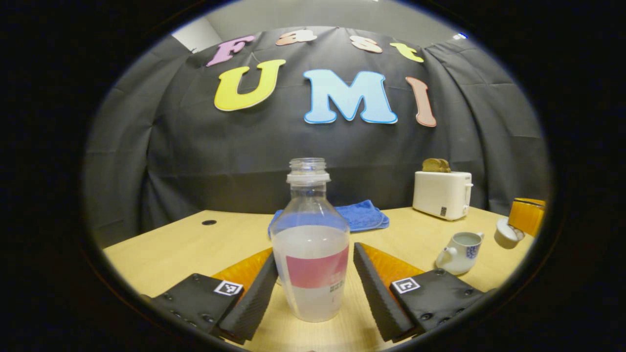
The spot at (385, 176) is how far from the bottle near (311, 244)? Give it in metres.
Roughly 0.549 meters
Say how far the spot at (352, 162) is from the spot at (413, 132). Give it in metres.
Roughly 0.337 meters
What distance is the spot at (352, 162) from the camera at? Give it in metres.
Roughly 0.549 meters
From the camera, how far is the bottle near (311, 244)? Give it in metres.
Roughly 0.095 meters
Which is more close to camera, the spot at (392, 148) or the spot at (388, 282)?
The spot at (388, 282)
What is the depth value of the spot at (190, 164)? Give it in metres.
Roughly 0.540 meters
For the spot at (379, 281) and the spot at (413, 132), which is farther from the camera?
The spot at (413, 132)
